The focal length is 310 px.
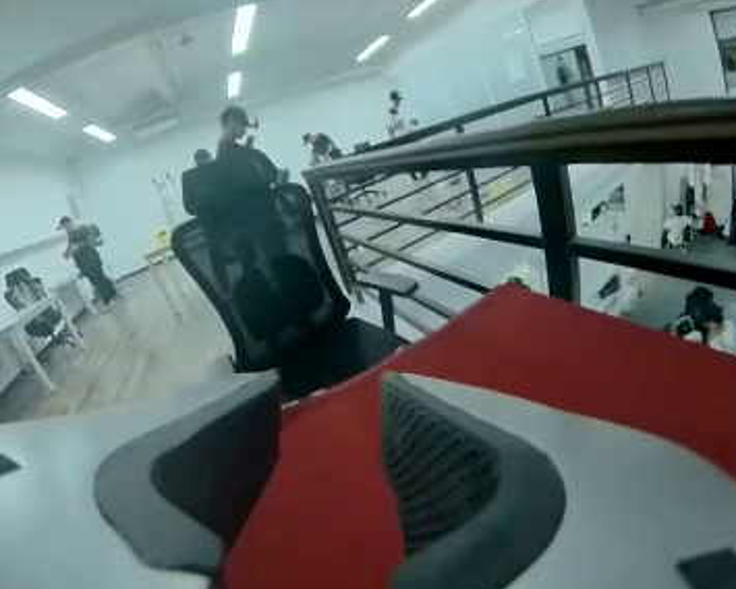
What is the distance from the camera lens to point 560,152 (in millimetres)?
441

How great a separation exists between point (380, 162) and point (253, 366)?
2.735ft

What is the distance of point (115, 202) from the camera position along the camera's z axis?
4797 millimetres

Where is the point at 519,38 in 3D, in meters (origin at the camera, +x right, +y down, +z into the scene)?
(2.848, -4.305, 4.134)

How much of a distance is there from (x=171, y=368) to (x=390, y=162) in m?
2.611

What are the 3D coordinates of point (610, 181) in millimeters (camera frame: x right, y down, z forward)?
(3058, -1241, 3262)

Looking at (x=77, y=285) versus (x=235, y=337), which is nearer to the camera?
(x=235, y=337)

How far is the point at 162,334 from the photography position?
3096 millimetres

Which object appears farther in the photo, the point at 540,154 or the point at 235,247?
the point at 235,247

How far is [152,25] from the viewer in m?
1.174

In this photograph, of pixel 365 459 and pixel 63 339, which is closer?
pixel 365 459

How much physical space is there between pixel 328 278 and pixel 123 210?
20.114ft

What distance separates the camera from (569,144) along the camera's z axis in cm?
41.7

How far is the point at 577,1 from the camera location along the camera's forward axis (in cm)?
305.1

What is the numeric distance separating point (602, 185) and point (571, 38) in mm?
2812

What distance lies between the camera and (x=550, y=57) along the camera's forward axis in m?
4.039

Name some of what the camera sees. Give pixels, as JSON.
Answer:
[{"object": "red sheet", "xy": [314, 554]}]

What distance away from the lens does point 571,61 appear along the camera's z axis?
385.8 cm
